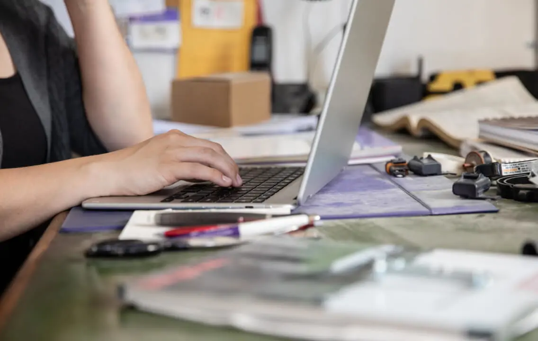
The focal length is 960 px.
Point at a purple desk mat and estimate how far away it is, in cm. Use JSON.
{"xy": [338, 199], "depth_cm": 96.3}
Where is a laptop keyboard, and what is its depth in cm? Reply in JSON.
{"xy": [245, 193], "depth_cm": 97.5}
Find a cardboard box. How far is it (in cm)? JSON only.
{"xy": [222, 99], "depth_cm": 159.8}
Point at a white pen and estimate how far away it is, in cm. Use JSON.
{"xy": [248, 228], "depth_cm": 81.9}
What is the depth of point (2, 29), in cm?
126.2
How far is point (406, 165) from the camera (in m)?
1.099
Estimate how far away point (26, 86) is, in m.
1.243
